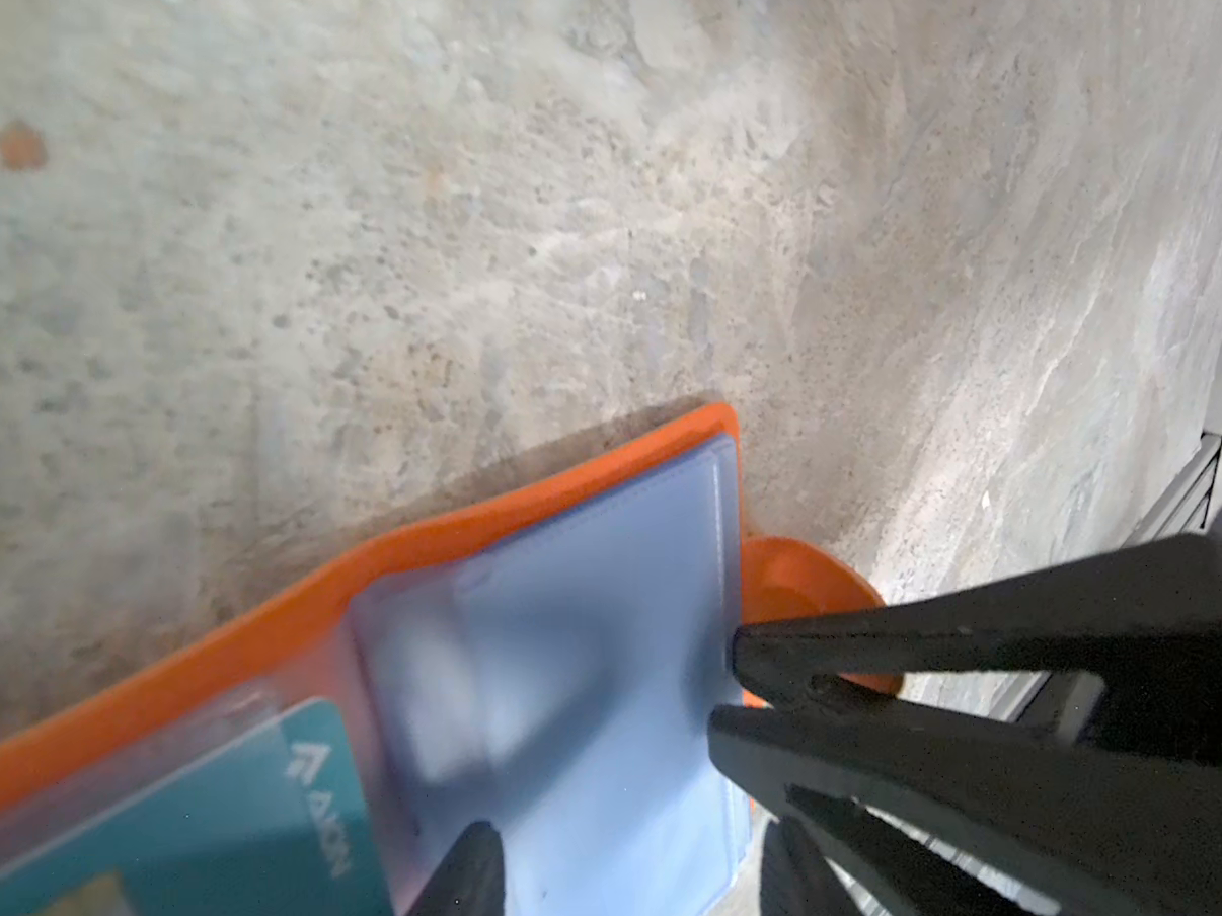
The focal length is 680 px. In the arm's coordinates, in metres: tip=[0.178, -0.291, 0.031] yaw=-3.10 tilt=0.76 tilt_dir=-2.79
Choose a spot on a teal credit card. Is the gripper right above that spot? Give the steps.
Teal credit card: at (202, 914)
Spot straight below the gripper: (545, 789)
Gap right in the image: about -0.046 m
Gap up in the image: about 0.015 m, after correcting for the viewing angle (in raw pixels, the point is below the landing spot)
Image right, in the arm's axes = (cos(yaw), sin(yaw)) = (cos(-3.10), sin(-3.10)) = (-0.999, -0.042)
Image up, in the arm's axes = (-sin(yaw), cos(yaw)) = (0.042, -0.999)
Move = gap right * image right + gap up * image up = -0.046 * (-0.999, -0.042) + 0.015 * (0.042, -0.999) = (0.047, -0.013) m
Goal = tip + move = (0.178, -0.291) + (0.047, -0.013) = (0.225, -0.304) m
Distance to move = sqrt(0.047^2 + (-0.013)^2) = 0.049 m
Lined up (within 0.02 m)? 0.049 >= 0.02, so no
